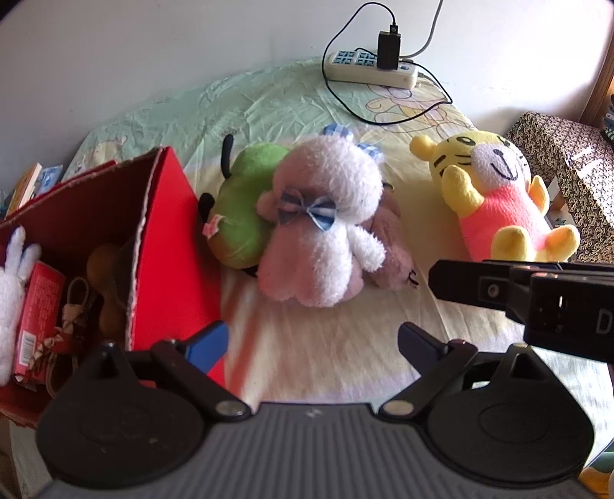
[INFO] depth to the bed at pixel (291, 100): 42.1cm
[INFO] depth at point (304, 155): 18.2cm
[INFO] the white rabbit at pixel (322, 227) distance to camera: 18.7cm
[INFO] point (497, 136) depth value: 24.2cm
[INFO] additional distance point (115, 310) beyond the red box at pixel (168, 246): 4.5cm
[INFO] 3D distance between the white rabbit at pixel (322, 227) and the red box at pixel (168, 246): 10.0cm
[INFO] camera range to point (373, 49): 50.8cm
